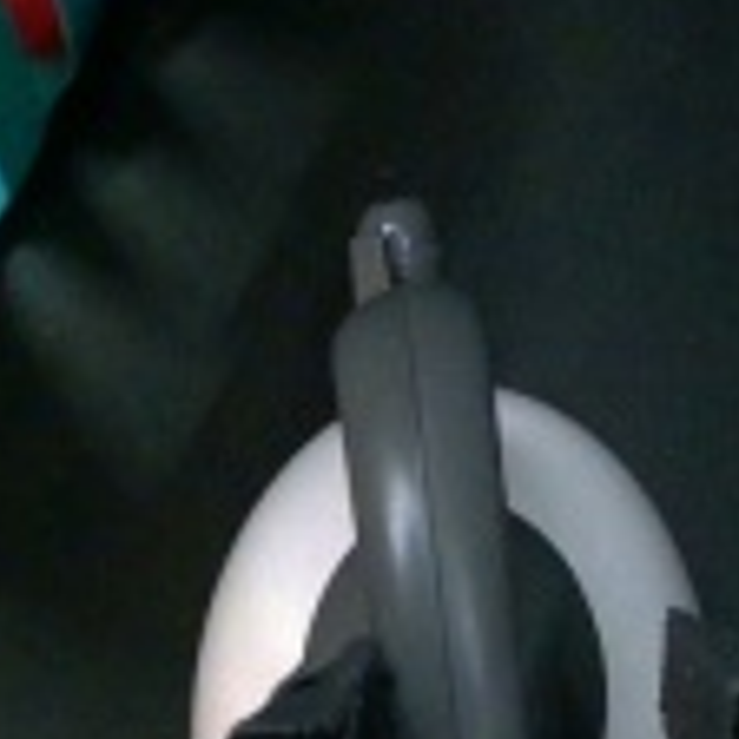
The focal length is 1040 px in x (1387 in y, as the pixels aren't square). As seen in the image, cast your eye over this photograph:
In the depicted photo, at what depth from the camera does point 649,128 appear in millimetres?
284

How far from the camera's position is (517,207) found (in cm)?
28.1

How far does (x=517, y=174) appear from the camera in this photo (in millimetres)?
283

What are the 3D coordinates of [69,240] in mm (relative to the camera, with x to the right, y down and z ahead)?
(-79, -25, 289)

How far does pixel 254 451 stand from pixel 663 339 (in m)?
0.11

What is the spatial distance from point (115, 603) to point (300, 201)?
9.2 centimetres

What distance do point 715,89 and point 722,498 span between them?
0.09 metres

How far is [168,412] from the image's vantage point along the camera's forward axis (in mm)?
274

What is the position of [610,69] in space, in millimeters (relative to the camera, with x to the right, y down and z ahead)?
(66, -61, 289)

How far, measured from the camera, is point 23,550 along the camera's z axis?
268 millimetres

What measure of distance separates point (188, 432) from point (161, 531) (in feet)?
0.07

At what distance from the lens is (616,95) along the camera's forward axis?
0.29 meters

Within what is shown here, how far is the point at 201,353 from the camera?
0.28m

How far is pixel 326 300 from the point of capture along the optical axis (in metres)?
0.28
